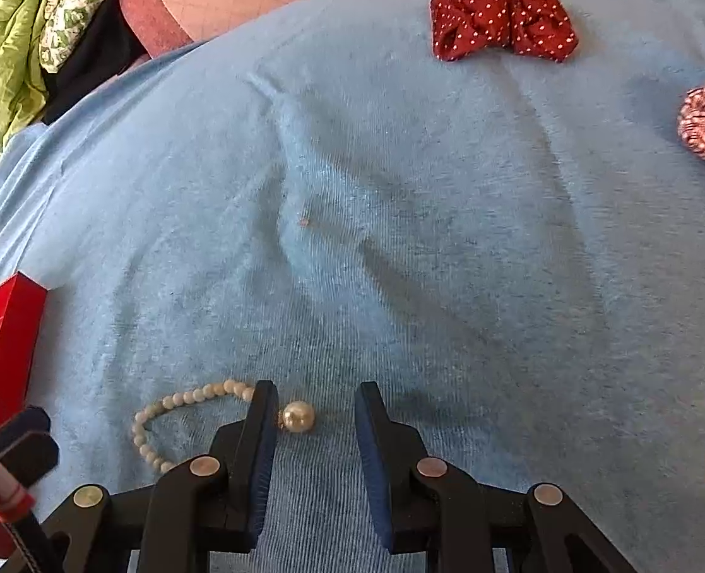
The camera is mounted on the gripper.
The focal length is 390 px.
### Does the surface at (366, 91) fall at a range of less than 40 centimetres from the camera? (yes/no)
yes

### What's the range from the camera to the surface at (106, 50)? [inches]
18.4 inches from the camera.

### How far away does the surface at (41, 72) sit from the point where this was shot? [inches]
The depth is 18.4 inches.

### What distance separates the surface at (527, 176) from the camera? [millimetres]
Maybe 152 millimetres.

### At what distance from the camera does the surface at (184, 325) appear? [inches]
Looks like 7.2 inches.

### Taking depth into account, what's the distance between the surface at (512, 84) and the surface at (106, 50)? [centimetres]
That's roughly 64.6 centimetres.

